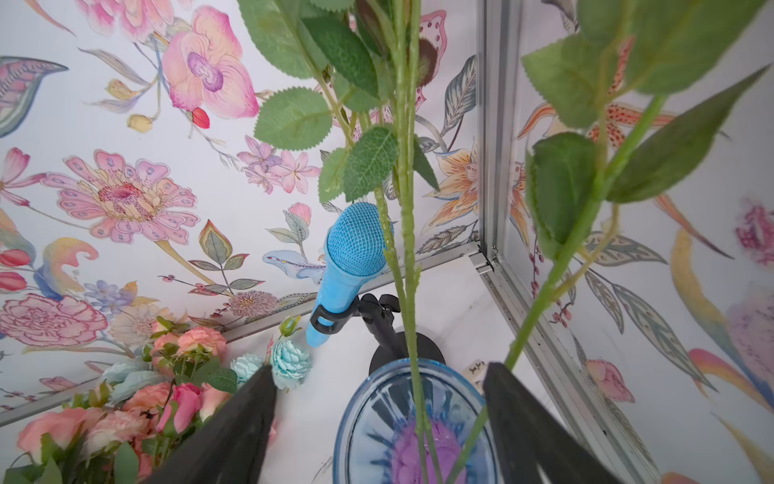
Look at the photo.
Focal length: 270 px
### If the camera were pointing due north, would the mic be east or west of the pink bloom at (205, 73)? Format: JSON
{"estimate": "east"}

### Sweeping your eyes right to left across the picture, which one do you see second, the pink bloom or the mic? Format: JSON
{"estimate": "the pink bloom"}

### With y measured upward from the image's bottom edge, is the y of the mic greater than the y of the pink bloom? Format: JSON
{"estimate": "no"}

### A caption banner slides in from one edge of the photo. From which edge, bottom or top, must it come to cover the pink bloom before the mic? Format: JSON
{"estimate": "top"}

